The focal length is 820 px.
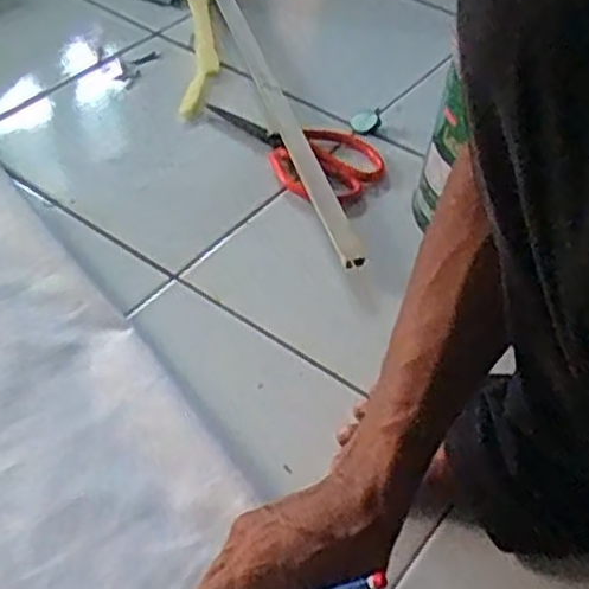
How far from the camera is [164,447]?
582mm

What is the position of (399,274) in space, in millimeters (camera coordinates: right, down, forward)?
(91, -17, 722)

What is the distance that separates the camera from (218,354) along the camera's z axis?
0.649m

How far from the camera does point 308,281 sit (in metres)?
0.717

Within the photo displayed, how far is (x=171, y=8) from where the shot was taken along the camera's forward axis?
39.51 inches

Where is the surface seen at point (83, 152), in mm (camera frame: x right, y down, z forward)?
(-208, -140, 803)

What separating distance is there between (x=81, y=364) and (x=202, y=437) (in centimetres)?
11.7

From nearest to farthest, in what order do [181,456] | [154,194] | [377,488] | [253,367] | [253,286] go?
[377,488], [181,456], [253,367], [253,286], [154,194]

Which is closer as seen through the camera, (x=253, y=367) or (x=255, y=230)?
(x=253, y=367)

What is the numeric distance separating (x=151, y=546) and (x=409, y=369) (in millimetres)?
211

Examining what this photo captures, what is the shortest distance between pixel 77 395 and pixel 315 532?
0.807 ft

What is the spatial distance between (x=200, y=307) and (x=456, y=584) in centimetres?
29.6

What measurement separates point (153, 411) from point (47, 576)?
0.447ft

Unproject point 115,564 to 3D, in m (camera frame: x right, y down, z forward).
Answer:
(-0.116, 0.175, 0.525)

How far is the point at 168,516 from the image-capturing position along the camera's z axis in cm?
55.0

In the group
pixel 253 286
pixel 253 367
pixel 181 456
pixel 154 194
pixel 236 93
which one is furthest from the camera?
pixel 236 93

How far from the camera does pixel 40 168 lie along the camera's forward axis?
0.783m

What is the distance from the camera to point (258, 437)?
23.68 inches

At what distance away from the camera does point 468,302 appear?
1.514ft

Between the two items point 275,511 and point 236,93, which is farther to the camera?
point 236,93

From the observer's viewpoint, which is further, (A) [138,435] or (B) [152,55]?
(B) [152,55]

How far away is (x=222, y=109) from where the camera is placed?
84.5 cm

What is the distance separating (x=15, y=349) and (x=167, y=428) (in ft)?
0.474
